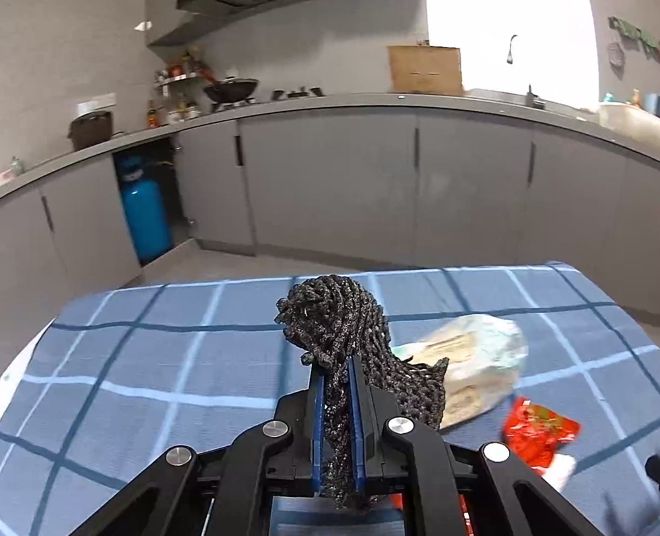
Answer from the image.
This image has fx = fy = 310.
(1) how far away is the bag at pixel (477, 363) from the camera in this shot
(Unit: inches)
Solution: 8.2 in
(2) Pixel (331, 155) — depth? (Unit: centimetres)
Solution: 121.9 cm
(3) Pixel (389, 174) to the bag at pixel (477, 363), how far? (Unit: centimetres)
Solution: 105.4 cm
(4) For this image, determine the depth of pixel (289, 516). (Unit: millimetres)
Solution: 160 mm
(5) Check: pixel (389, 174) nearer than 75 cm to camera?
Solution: No
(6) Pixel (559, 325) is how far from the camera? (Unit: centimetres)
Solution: 30.4 cm
